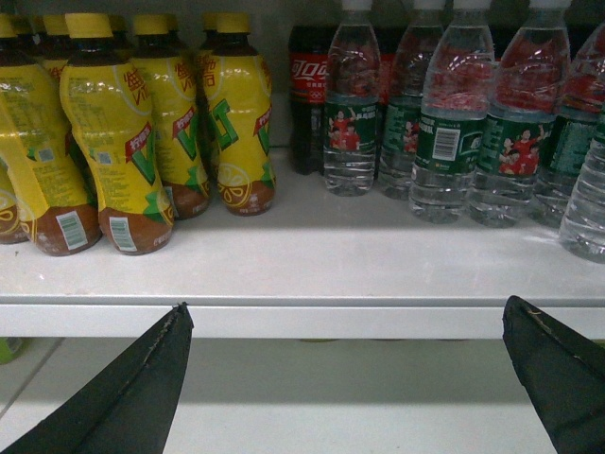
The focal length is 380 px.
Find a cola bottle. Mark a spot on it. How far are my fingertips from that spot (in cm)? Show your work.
Where the fingertips would meet: pixel (343, 321), depth ≈ 10.0 cm
Cola bottle: pixel (308, 104), depth ≈ 48.1 cm
Forward = object depth - fingertip depth = 48.1 - 10.0 = 38.1 cm
Right of the fingertips ≈ -1.1 cm
Down from the fingertips ≈ -18.9 cm
Straight-line distance = √(forward² + right² + down²) = √(38.1² + (-1.1)² + (-18.9)²) = 42.5 cm
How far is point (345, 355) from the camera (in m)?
0.576
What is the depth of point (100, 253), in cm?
36.9
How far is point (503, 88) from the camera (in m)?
0.351
